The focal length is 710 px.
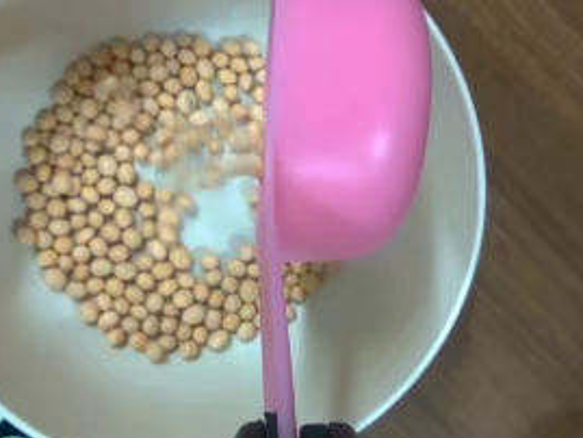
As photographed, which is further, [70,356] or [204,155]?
[204,155]

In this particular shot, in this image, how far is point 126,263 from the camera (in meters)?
0.251

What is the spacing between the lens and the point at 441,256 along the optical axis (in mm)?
228

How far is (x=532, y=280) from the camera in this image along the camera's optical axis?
0.335 m

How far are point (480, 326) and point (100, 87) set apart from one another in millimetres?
200

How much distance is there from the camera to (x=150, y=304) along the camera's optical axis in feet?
0.789

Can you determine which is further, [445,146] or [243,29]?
[243,29]

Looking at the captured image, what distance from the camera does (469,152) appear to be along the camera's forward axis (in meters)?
0.220

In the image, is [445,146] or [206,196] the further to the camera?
[206,196]

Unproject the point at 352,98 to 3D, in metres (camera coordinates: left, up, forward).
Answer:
(-0.010, 0.020, 0.118)

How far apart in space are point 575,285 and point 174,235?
0.661 ft

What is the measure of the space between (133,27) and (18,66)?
0.043 meters

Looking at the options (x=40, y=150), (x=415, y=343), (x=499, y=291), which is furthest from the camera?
(x=499, y=291)

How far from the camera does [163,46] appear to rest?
0.252m

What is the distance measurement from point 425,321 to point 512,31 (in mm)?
182

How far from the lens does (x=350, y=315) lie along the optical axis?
0.822ft

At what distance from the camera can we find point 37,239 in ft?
0.796

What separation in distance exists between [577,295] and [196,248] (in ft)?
0.636

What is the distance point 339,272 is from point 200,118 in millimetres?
77

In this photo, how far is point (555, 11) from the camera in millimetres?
345

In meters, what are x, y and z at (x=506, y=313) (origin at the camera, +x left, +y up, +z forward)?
(-0.101, -0.044, 0.331)

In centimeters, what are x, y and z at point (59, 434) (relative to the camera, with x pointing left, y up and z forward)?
(6.2, -5.7, 18.9)

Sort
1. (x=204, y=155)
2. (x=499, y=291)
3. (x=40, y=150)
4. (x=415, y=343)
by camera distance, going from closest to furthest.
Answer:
(x=415, y=343) → (x=40, y=150) → (x=204, y=155) → (x=499, y=291)
